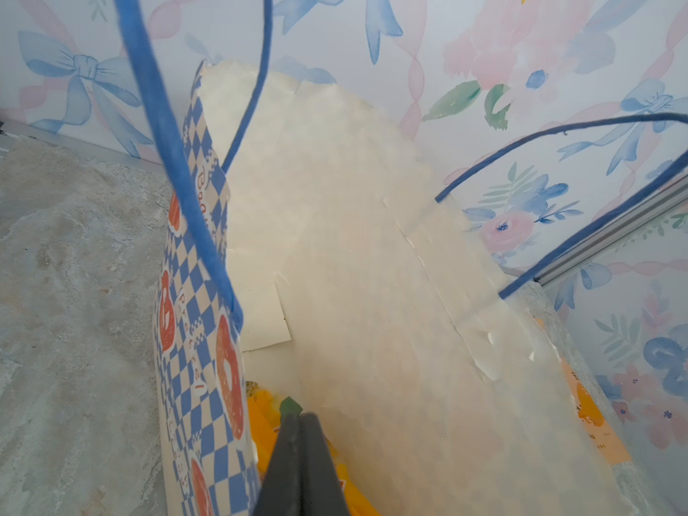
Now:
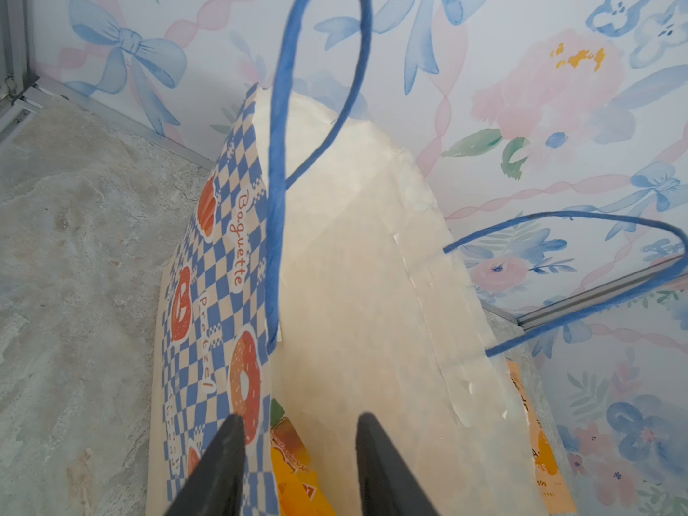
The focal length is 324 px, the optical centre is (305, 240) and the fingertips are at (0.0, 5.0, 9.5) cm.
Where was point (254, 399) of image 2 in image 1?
[236, 386]
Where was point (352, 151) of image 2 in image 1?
[323, 121]
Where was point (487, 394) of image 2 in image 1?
[509, 339]
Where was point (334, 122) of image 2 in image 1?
[297, 91]
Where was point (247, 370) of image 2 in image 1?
[226, 356]
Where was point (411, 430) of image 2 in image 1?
[436, 399]
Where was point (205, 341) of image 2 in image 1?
[190, 341]
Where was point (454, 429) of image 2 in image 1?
[481, 386]
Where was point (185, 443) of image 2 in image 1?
[188, 457]
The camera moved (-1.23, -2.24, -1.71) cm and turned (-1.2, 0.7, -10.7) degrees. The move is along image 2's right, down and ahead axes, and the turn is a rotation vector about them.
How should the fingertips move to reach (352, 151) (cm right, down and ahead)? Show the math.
Same point in image 1: (323, 121)
Lens distortion: small
Without the rotation = (323, 121) rotated by (1.2, -0.7, 10.7) degrees = (342, 119)
Disparity in y = 119 - 151 = -32 px
Pixels from centre = 119 - 240 = -121 px
Depth = (focal length * move down - pixels from centre * move ahead) / disparity = (324 * (-2.24) - (-121) * (-1.71)) / (-32) = (-725.76 - 206.91) / (-32) = -932.67 / (-32) = 29.1 cm
Right of the camera ≈ 4.2 cm
Down from the camera ≈ -7.6 cm
Offset = (right, down, depth) - fingertips = (4.2, -7.6, 29.1) - (0.0, 5.0, 9.5) = (4.2, -12.6, 19.6) cm
If I closed now, would that point be between the fingertips? no
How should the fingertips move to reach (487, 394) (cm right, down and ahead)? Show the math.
Same point in image 1: (509, 339)
Lens distortion: small, but non-square pixels can throw off triangulation
Estimated depth ≈ 21.7 cm
Right of the camera ≈ 12.2 cm
Down from the camera ≈ 9.6 cm
Offset = (right, down, depth) - fingertips = (12.2, 9.6, 21.7) - (0.0, 5.0, 9.5) = (12.2, 4.6, 12.2) cm
If I closed now, would that point be between the fingertips? no
